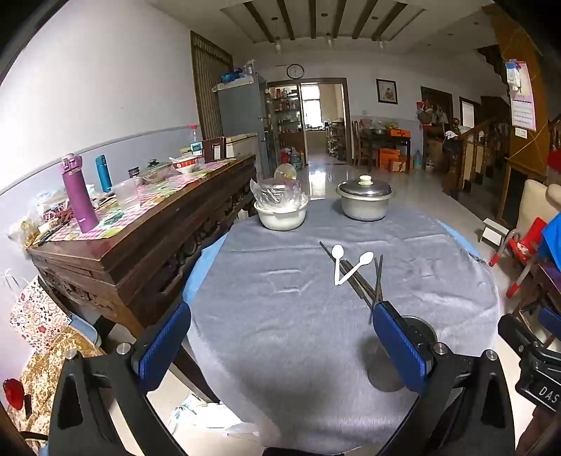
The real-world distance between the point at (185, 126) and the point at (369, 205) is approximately 87.1 inches.
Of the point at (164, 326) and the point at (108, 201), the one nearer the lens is the point at (164, 326).
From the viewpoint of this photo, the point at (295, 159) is 170.0 inches away.
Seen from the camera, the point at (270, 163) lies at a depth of 124.9 inches.
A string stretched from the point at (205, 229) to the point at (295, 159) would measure 159.8 inches.
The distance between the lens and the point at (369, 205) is 26.4 inches.
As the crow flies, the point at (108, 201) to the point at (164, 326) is 36.0 inches.
